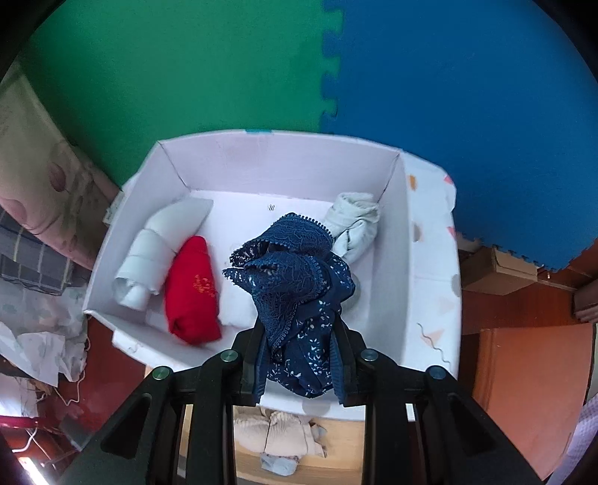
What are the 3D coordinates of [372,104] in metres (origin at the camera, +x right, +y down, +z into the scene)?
(0.116, -0.231, 0.289)

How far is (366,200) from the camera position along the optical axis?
0.778ft

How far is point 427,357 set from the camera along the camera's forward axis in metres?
0.235

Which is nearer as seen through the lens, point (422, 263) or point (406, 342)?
point (406, 342)

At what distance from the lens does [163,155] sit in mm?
250

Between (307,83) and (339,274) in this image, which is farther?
(307,83)

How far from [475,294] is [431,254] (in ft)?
2.254

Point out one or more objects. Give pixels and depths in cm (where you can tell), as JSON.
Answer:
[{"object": "red roll", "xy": [190, 291], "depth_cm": 22.5}, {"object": "navy lace underwear", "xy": [295, 295]}, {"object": "pink box", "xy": [396, 231], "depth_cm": 20.6}, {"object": "white roll", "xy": [145, 257], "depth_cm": 20.8}]

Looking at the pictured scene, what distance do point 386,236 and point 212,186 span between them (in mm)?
252

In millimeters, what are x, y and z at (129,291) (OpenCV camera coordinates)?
(-180, 41, 197)

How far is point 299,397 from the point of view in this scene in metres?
0.228

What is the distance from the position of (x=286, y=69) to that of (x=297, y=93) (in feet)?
0.151

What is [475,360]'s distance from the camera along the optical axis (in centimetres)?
24.2

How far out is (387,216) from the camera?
0.797 ft

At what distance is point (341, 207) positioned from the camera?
213 millimetres

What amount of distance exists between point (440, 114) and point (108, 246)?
48.2 centimetres

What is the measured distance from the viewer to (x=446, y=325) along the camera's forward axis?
24.7 cm

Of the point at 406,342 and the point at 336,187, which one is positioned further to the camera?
the point at 336,187
